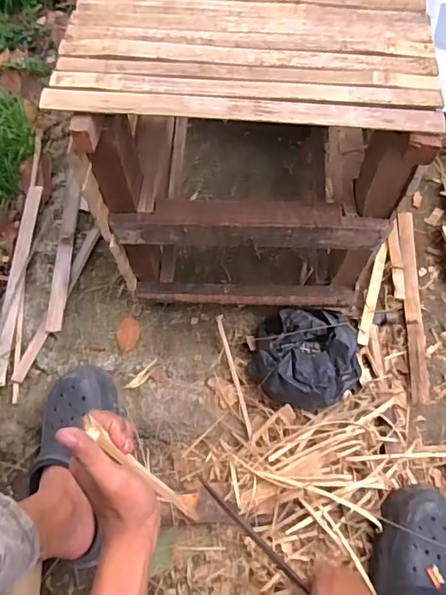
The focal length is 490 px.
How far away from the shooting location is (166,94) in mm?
472

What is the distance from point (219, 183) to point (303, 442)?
0.53m

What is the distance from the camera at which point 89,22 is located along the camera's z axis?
1.690 feet

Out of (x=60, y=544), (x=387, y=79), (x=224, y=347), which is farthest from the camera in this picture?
(x=224, y=347)

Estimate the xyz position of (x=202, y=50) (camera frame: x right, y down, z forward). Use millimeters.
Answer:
(-21, -256, 498)

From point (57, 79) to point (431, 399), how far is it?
71.8cm

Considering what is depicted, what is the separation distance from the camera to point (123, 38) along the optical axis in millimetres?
505

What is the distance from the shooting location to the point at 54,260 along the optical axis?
915 mm

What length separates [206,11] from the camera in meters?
0.52

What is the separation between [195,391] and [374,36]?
22.60 inches

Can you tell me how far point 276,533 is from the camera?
736mm

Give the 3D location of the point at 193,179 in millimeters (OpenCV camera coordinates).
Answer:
(-58, -240, 982)

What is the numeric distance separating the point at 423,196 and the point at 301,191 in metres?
0.25

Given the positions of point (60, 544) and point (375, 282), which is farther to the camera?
point (375, 282)

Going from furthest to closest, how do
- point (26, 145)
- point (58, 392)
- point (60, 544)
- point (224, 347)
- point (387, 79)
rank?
point (26, 145)
point (224, 347)
point (58, 392)
point (60, 544)
point (387, 79)

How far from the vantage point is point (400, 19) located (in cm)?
51.0

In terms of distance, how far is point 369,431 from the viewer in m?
0.76

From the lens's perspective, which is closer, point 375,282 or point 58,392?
point 58,392

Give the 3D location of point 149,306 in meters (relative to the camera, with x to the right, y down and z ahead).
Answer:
(-0.130, 0.016, 0.882)

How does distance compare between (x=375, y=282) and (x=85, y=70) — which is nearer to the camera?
(x=85, y=70)

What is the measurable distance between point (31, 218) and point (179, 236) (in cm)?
43.6

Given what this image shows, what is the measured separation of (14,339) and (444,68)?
106.0 cm

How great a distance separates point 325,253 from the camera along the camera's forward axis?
2.674 ft
